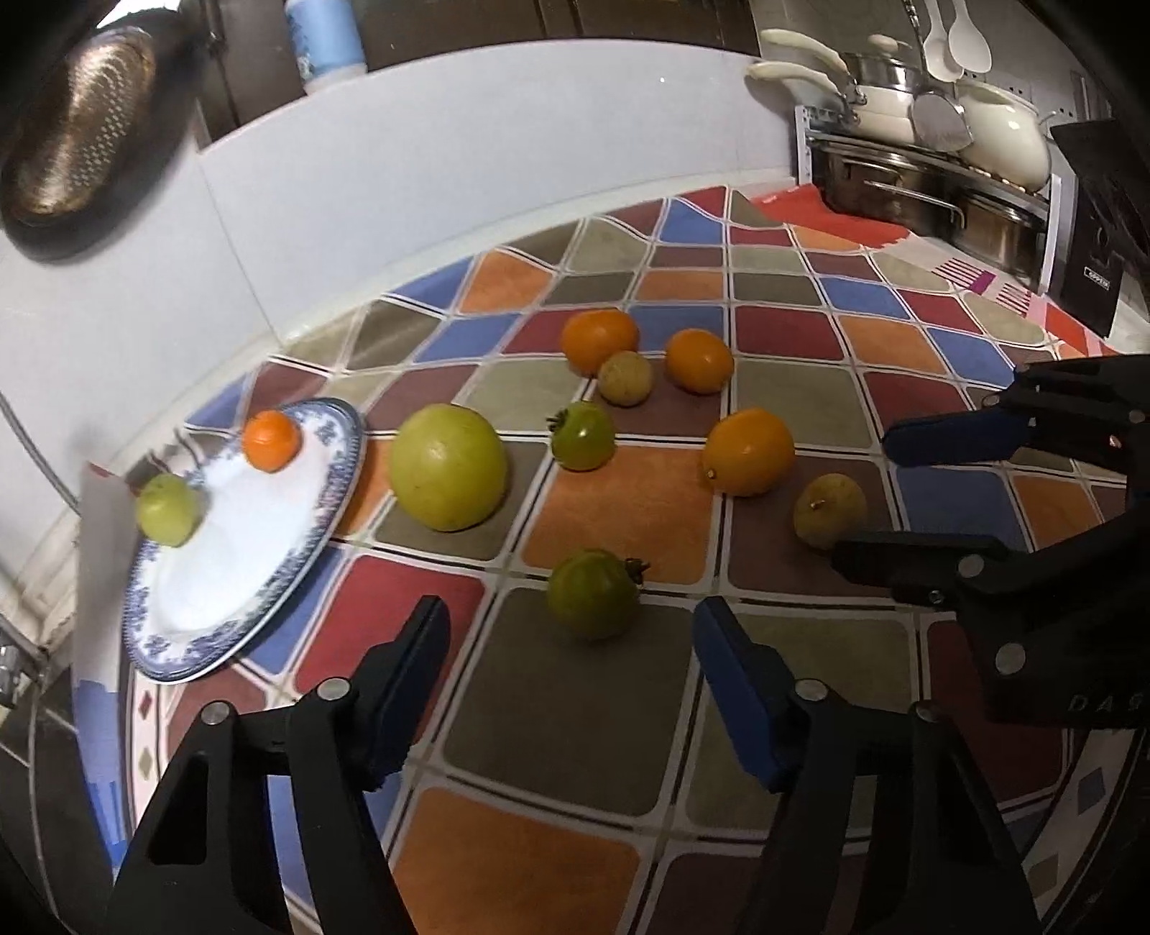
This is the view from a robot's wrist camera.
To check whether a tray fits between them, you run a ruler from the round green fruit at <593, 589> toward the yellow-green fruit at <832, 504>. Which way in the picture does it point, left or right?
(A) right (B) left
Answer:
A
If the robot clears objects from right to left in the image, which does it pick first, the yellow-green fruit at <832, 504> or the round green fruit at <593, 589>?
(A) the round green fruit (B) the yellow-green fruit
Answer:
B
